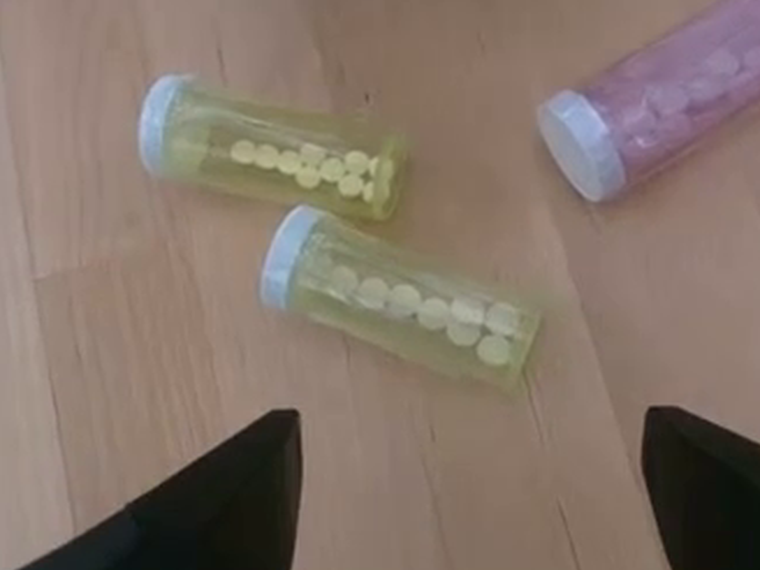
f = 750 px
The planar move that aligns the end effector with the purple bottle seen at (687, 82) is 47 millimeters right and 47 millimeters up.
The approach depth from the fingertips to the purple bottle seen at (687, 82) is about 75 millimeters.
